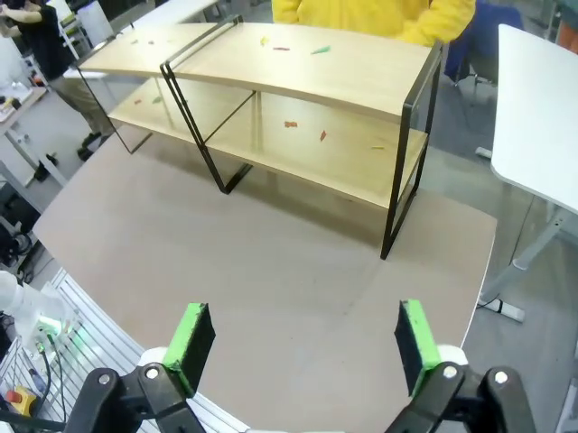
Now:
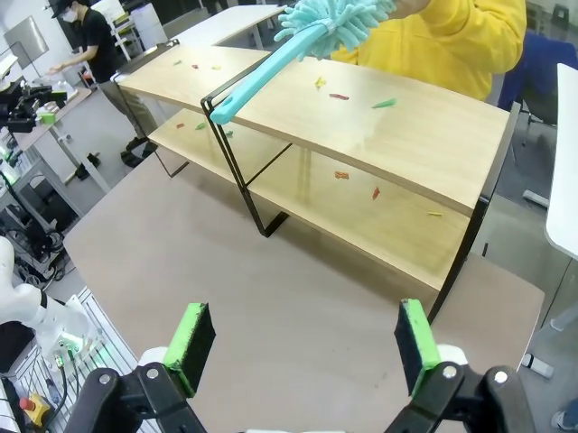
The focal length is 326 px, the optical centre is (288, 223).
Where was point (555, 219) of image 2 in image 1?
[500, 156]
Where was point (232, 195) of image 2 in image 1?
[191, 161]
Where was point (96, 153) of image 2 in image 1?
[53, 153]
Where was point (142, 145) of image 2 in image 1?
[97, 140]
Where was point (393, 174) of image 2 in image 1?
[331, 99]
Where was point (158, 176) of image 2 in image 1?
[119, 154]
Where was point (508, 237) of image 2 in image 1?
[462, 192]
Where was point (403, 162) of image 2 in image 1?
[339, 90]
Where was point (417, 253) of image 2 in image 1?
[365, 180]
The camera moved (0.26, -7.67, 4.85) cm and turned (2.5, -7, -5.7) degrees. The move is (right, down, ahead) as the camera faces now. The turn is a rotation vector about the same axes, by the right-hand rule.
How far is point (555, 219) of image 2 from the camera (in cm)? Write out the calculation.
Match in image 1: (500, 156)
Lens distortion: too large to triangulate
Depth by eye: about 60.6 cm
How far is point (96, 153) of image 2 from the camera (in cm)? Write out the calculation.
Match in image 1: (53, 153)
Lens distortion: too large to triangulate
Depth by eye: about 282.9 cm
